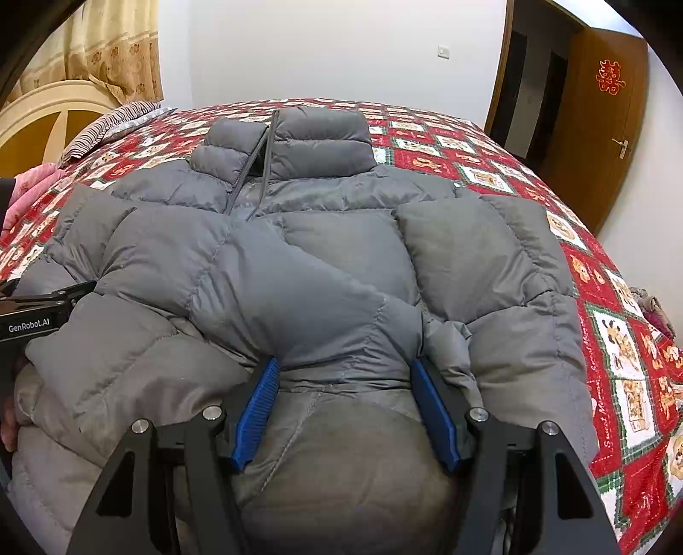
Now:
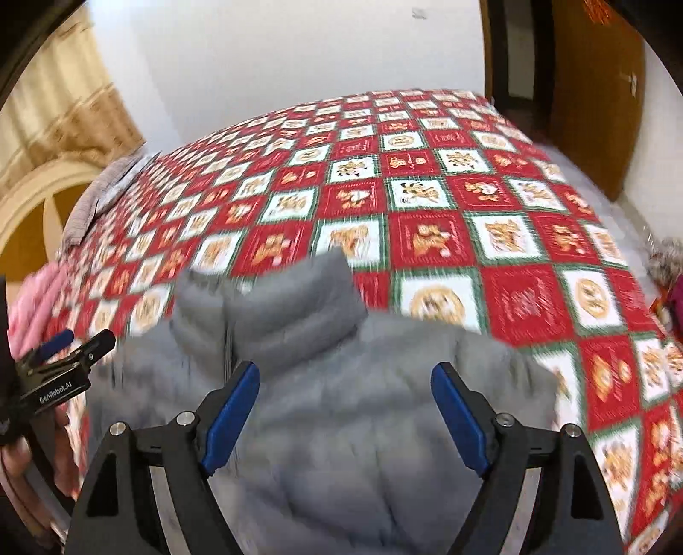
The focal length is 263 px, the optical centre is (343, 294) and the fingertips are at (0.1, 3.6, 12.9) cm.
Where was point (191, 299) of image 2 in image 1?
[229, 125]
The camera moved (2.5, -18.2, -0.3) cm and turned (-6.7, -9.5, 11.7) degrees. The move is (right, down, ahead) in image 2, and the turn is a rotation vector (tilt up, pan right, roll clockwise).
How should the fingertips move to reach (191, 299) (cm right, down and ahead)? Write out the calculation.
Match in image 1: (229, 125)
Lens distortion: too large to triangulate
Depth ≈ 21.9 cm
Right of the camera ≈ -14.4 cm
Down from the camera ≈ 0.5 cm
Offset = (right, down, depth) - fingertips = (-14.4, 0.5, 21.9) - (0.1, 3.6, 12.9) = (-14.5, -3.1, 9.0) cm
Between the fingers? no
